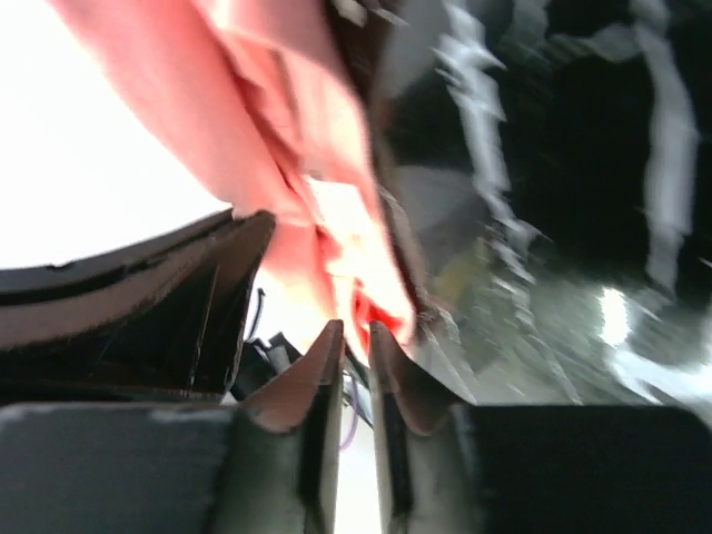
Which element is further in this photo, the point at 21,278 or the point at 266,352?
the point at 266,352

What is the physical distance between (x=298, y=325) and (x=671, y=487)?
22.5cm

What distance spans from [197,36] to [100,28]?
2.6 cm

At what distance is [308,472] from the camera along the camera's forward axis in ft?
0.19

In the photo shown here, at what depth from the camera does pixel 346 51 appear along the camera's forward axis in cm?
11.2

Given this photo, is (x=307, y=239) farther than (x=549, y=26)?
Yes

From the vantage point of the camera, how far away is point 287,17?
0.11m

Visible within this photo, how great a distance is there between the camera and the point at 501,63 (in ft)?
0.24

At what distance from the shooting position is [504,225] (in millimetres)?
100

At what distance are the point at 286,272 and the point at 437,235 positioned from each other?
10.3 centimetres

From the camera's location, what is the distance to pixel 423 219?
13.4cm

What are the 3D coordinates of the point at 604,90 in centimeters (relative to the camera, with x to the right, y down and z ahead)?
(3.4, -2.5, 6.0)

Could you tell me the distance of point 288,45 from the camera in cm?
11.0

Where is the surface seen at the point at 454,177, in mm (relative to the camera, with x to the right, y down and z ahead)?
(23, -23, 105)

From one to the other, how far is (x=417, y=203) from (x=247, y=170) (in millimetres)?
74

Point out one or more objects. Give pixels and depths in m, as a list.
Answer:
- pink t-shirt (278,145): 0.162 m

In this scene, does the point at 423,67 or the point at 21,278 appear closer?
the point at 423,67

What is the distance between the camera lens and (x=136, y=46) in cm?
12.7
